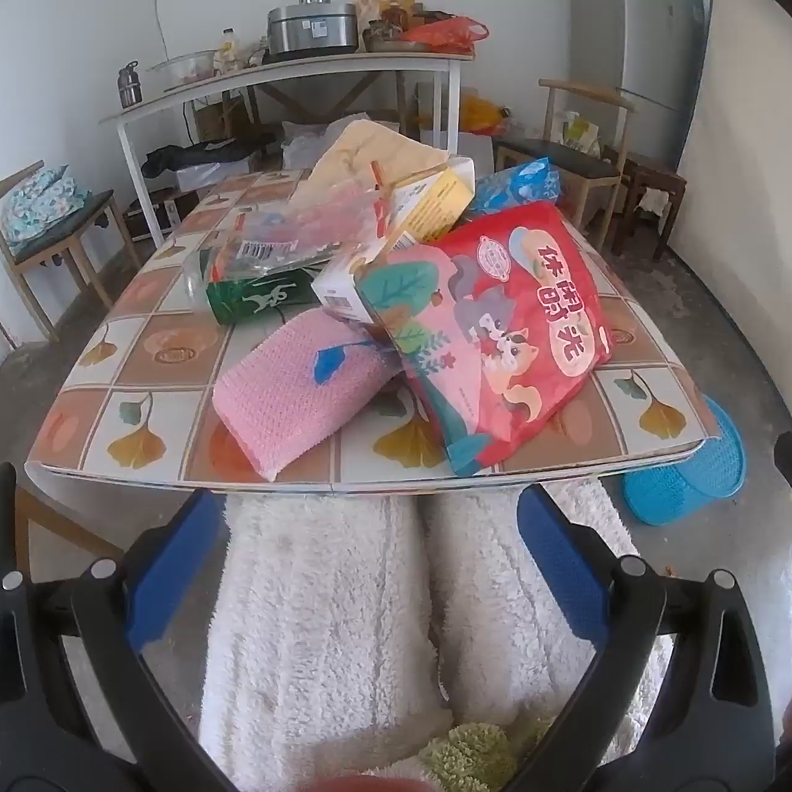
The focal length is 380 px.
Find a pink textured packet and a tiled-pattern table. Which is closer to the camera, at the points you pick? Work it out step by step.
Pink textured packet: at (301, 390), depth: about 21.9 cm
Tiled-pattern table: at (167, 354), depth: about 29.7 cm
Compare the depths: 21.9 < 29.7
Closer to the camera: pink textured packet
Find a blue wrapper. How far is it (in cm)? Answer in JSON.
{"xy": [520, 183], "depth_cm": 24.0}
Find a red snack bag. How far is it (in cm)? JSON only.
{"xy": [508, 329], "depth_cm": 21.6}
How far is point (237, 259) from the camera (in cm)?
25.3
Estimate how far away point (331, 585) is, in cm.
19.6
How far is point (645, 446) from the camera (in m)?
0.21
